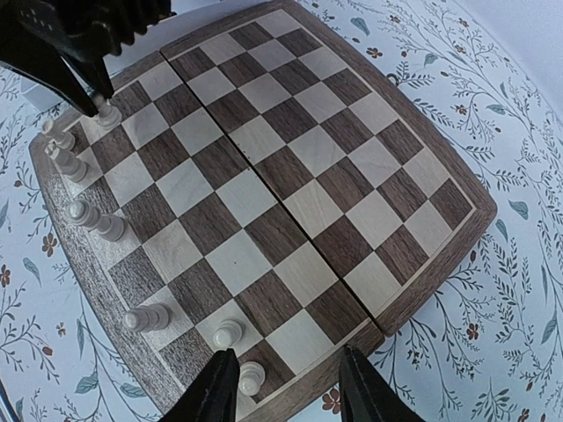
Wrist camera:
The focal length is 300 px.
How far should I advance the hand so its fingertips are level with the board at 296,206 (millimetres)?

111

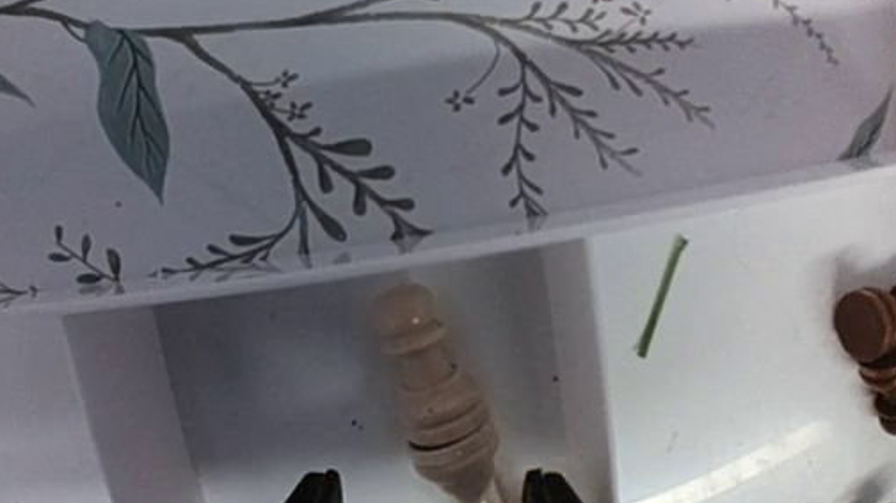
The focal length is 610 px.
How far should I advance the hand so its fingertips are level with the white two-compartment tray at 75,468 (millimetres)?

11

